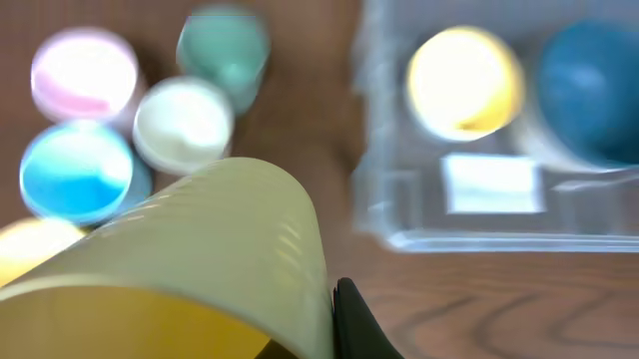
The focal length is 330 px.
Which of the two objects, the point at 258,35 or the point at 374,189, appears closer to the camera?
the point at 374,189

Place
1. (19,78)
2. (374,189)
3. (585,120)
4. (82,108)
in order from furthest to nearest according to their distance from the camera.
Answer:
(585,120), (19,78), (82,108), (374,189)

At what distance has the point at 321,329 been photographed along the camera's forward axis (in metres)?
0.067

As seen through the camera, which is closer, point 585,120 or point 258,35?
point 258,35

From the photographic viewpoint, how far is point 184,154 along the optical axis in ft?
0.925

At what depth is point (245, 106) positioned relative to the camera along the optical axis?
35.6cm

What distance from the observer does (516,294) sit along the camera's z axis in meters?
0.380

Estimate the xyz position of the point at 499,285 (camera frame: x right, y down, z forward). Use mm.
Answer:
(209, 124, 378)

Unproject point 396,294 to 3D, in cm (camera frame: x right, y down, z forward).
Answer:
(8.3, 12.6, 35.6)

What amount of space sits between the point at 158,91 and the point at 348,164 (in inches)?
8.17

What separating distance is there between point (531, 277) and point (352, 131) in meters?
0.279

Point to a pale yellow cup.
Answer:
[201, 250]

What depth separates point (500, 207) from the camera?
0.397 metres

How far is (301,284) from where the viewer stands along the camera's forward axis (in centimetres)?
7.3

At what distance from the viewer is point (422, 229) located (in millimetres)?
375

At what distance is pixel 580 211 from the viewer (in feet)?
1.365

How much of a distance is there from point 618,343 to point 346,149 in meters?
0.404

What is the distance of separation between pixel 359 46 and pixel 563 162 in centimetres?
27.3
